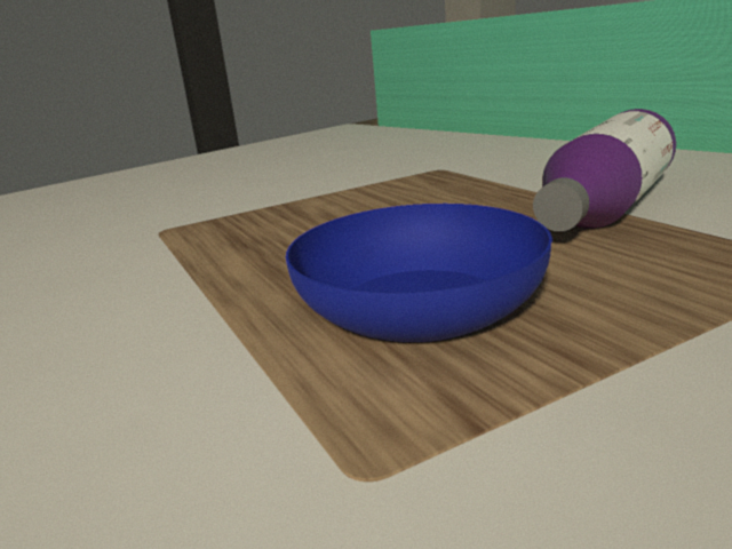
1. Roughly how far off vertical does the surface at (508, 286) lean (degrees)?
approximately 6 deg
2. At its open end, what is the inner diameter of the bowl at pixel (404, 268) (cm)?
approximately 13 cm
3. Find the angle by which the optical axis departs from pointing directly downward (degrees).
approximately 68 deg
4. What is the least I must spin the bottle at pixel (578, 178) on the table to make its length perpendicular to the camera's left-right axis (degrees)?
approximately 38 deg
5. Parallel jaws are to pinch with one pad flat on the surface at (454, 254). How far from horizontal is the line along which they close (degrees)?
approximately 48 deg
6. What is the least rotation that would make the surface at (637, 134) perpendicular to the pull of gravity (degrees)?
approximately 37 deg
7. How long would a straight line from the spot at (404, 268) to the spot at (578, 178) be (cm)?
approximately 12 cm
